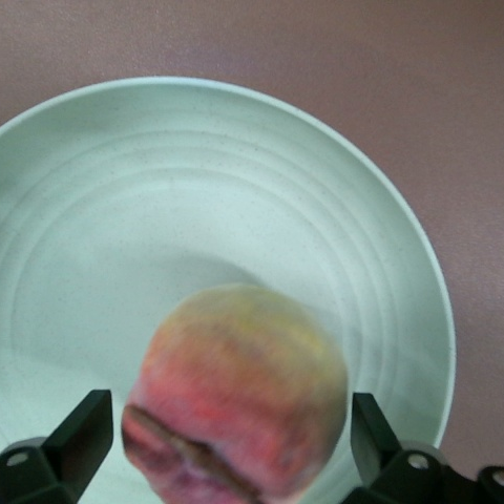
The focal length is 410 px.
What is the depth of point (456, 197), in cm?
17.5
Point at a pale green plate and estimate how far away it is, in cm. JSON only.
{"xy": [131, 194], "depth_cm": 17.6}
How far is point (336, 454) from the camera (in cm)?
18.6
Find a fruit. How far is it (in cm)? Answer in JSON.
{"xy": [234, 415], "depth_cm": 14.0}
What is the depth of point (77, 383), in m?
0.185
